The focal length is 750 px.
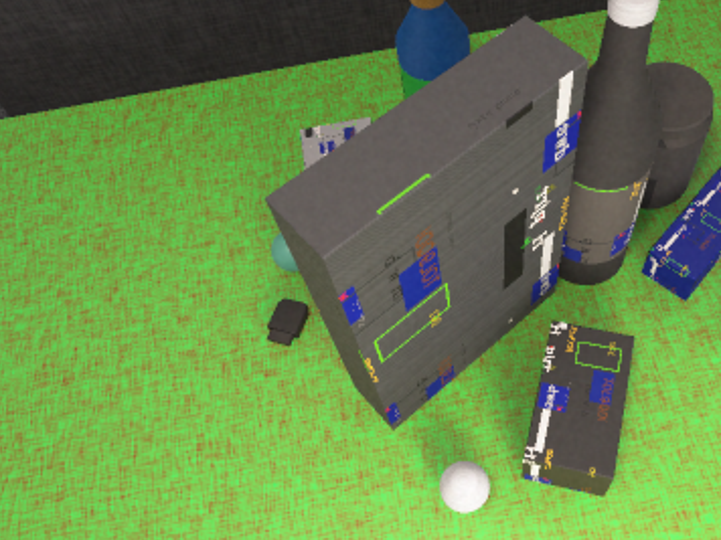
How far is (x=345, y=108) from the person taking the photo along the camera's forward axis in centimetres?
81.9

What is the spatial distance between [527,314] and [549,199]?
0.167 m

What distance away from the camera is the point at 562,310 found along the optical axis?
0.660 metres

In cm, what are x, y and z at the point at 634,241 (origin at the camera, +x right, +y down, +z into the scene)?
(26.0, -2.7, 68.2)

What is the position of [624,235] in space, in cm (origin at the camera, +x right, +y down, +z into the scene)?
(22.3, -2.9, 60.7)

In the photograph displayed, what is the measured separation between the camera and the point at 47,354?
0.724 meters

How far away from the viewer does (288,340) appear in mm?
680

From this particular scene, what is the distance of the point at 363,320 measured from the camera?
1.508 feet

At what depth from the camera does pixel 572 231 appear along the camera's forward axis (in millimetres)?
603

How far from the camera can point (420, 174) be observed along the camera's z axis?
40.2 centimetres

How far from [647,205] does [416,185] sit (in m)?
0.376

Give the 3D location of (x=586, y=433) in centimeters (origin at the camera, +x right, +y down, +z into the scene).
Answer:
(17.0, 12.4, 54.1)

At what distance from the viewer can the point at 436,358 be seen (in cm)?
58.4

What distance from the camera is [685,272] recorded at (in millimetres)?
614
